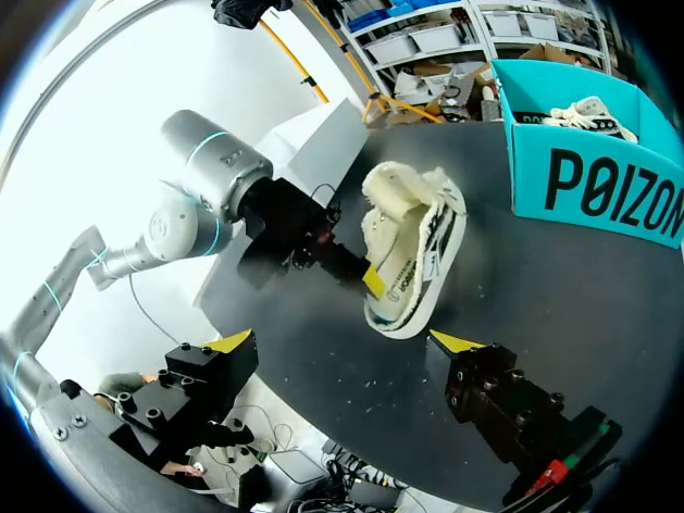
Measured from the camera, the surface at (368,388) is 265 mm away.
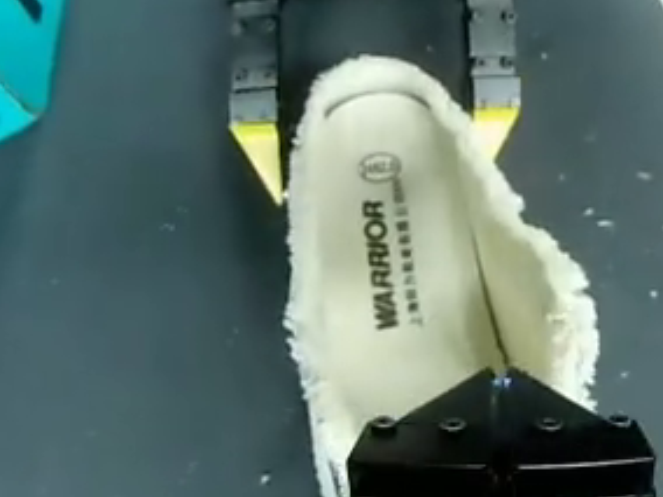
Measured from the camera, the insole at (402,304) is 190 mm away.
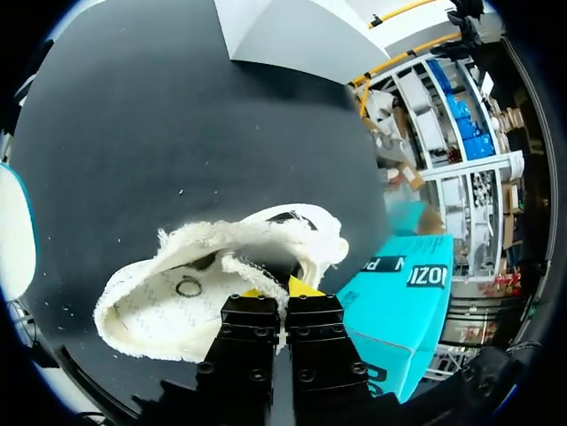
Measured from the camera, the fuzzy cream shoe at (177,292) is 131 mm away.
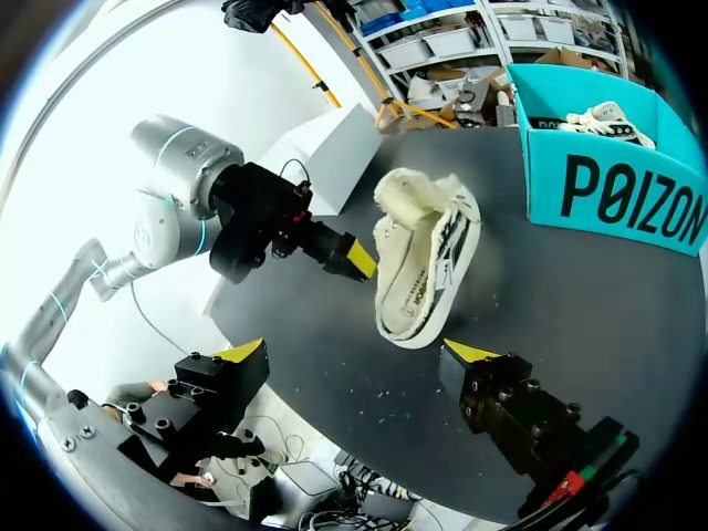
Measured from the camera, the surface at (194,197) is 193 mm away.
